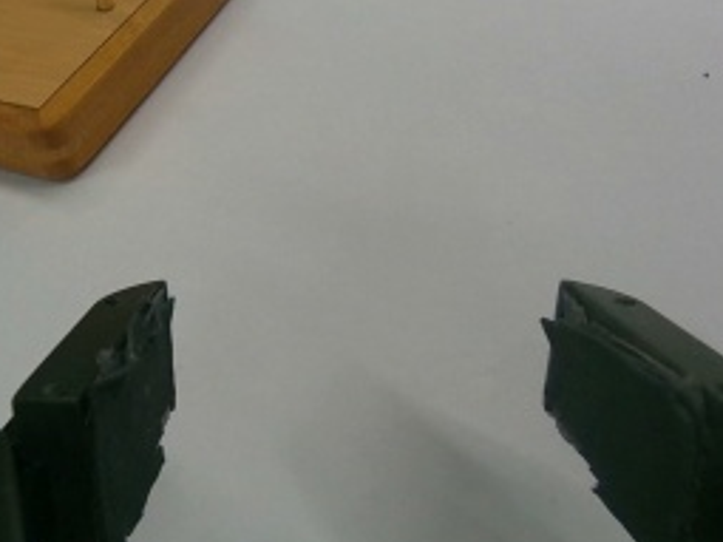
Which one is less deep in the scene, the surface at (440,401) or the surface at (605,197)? the surface at (440,401)
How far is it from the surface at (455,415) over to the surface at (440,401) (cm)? 0.4 cm
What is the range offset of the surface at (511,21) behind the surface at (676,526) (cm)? 15.3 cm
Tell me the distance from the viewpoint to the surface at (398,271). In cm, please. 15.7 cm
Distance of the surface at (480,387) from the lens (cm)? 13.7 cm
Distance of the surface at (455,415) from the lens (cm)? 13.3 cm
